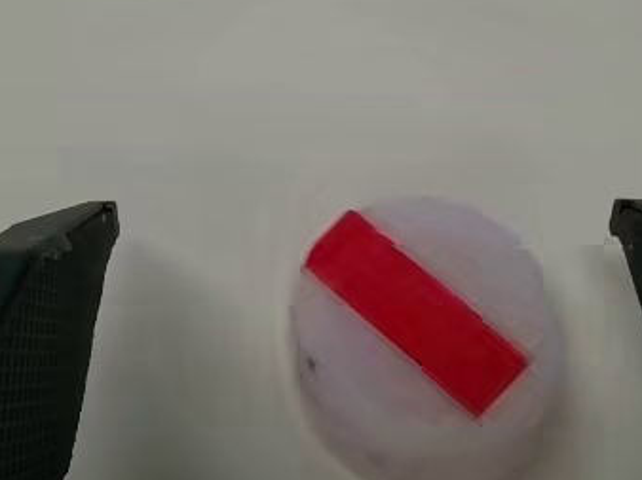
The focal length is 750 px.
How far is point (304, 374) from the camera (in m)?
0.10
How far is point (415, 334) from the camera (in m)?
0.09
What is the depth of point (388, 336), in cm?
9.2
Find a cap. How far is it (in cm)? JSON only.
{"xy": [420, 346], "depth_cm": 9.0}
